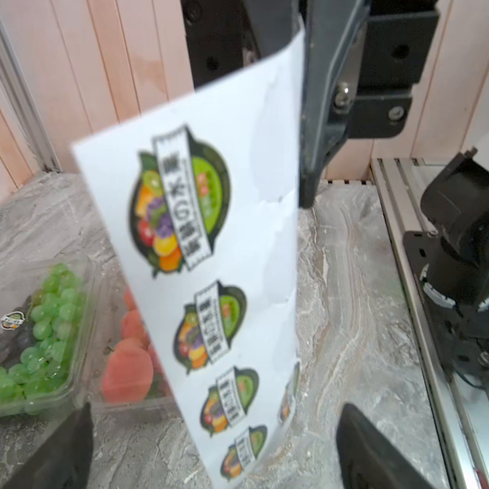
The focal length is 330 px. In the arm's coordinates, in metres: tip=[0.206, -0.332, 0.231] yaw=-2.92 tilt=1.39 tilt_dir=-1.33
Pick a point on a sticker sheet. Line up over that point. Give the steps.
Sticker sheet: at (190, 173)
Spot straight below the gripper: (213, 419)
Offset right in the picture ~ 0.005 m (measured parallel to the ground, though from here the point appears left of the landing spot)
Offset up in the picture ~ 0.006 m
Picture right, in the arm's axes = (cos(yaw), sin(yaw)) = (cos(-2.92), sin(-2.92)) = (-0.976, -0.220)
Picture up, in the arm's axes = (-sin(yaw), cos(yaw)) = (0.220, -0.976)
Move = offset right * picture right + offset up * picture up = 0.005 * (-0.976, -0.220) + 0.006 * (0.220, -0.976) = (-0.004, -0.007) m
New position = tip + move = (0.206, -0.332) + (-0.004, -0.007) = (0.202, -0.339) m
Length of the move = sqrt((-0.004)**2 + (-0.007)**2) = 0.008 m
Lined up before moving (within 0.02 m)? 0.008 < 0.02, so yes
